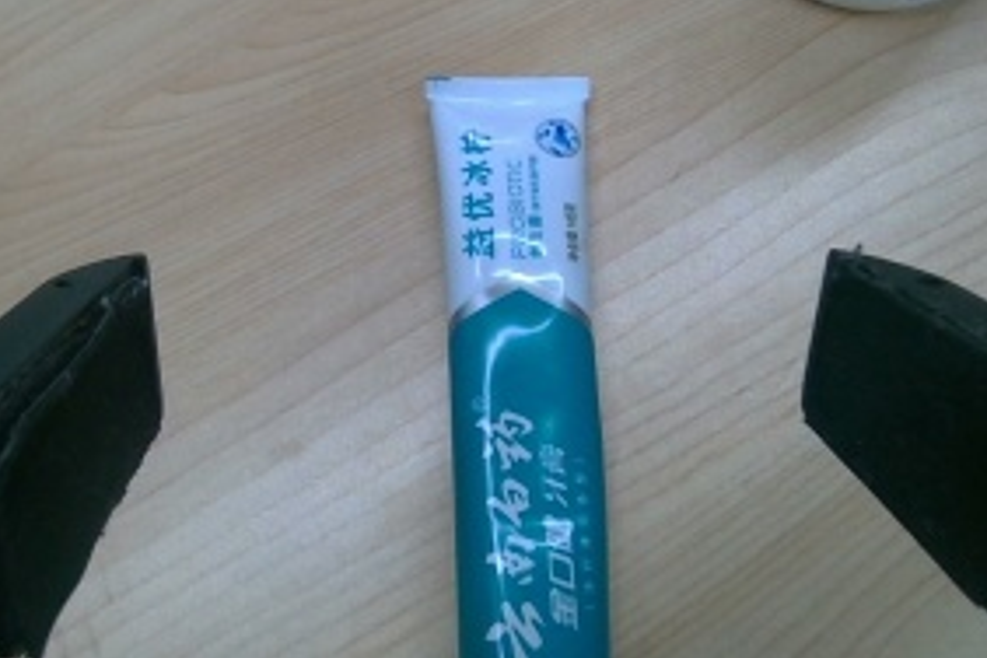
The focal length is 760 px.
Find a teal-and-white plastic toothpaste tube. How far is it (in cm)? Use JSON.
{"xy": [509, 120], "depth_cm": 20.6}
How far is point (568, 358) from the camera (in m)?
0.178
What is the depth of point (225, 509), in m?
0.198
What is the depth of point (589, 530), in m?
0.163
